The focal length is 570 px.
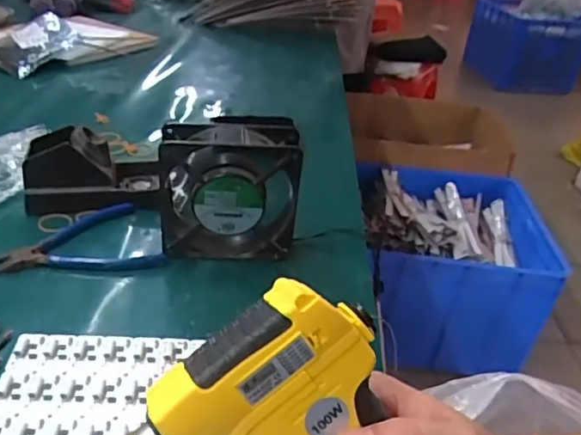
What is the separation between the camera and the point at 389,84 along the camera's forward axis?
8.534 ft

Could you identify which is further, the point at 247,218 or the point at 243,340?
the point at 247,218

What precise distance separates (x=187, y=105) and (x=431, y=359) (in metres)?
1.051

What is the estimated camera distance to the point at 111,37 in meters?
1.114

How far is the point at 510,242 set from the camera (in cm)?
172.7

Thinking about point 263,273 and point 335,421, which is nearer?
point 335,421

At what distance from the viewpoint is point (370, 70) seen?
2.603m

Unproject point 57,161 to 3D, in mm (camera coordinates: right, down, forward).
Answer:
(-234, -57, 552)

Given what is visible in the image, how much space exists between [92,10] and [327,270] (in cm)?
112.4

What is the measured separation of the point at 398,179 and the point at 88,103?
3.691 ft

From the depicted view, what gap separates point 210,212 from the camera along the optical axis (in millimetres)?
500

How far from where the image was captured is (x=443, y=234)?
5.207ft

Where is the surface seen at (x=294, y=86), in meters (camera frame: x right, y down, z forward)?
(0.005, -0.268, 1.197)

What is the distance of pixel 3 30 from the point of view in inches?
43.27

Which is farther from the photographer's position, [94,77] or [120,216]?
[94,77]

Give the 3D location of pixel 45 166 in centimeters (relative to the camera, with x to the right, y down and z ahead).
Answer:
(-24.7, -5.2, 55.3)

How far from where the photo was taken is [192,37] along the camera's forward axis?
4.205 feet

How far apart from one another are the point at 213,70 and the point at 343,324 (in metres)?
0.916

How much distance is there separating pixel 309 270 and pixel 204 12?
1.015 meters

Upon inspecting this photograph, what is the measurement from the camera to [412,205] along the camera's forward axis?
1759mm

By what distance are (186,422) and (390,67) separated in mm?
2516

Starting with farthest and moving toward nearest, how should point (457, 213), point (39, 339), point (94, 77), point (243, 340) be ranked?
point (457, 213), point (94, 77), point (39, 339), point (243, 340)

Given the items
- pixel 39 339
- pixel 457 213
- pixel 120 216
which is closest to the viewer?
pixel 39 339
